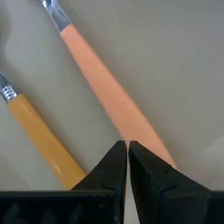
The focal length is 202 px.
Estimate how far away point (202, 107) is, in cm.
13.2
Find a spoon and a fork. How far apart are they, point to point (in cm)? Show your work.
Spoon: pixel (2, 81), depth ≈ 14.9 cm
Fork: pixel (107, 93), depth ≈ 12.9 cm
Difference across the image ≈ 7.9 cm
Depth difference = 14.9 - 12.9 = 2.0 cm
Straight-line distance = sqrt(difference across the image^2 + depth difference^2) = sqrt(7.9^2 + 2.0^2) = 8.1 cm
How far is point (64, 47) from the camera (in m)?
0.139
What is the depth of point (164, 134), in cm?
14.0
